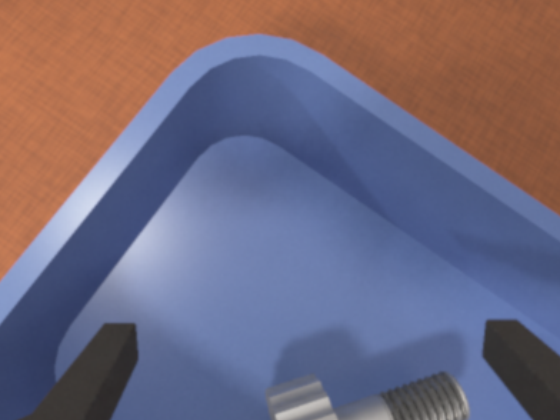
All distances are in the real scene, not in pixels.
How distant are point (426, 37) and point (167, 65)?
0.436 ft

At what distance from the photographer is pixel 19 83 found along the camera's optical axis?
0.215m

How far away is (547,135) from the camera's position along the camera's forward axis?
0.248m

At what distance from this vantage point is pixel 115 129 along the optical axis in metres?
0.218

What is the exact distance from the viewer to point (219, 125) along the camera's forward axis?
0.651ft

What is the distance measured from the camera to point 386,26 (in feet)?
0.809

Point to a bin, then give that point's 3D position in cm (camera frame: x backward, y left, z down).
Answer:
(289, 277), at (-21.3, -0.4, 3.0)

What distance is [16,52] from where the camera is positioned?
0.218 m

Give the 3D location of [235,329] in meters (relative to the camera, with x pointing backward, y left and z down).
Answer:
(-0.206, 0.019, 0.051)

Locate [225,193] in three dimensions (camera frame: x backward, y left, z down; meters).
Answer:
(-0.216, 0.025, -0.007)

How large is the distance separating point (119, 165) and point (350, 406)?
0.397 ft

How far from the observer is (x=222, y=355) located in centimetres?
20.4

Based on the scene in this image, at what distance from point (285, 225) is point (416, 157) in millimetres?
77

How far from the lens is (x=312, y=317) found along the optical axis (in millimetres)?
211
